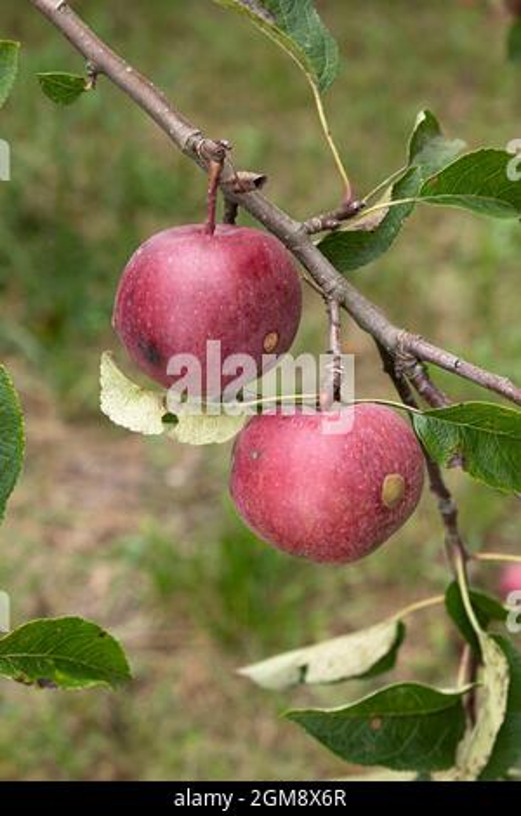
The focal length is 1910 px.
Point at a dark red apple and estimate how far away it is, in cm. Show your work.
Location: (327, 481)
Edge pixels: (231, 486), (422, 476)
Size in the image = √((422 − 231)² + (486 − 476)²) = 191 px
Physical size ≈ 7.3 cm
Distance = focal length × physical size ÷ size in the image = 1910 × 7.3 ÷ 191 = 73.0 cm
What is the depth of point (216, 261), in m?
0.728
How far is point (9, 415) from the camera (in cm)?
69.1
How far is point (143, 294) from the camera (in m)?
0.737
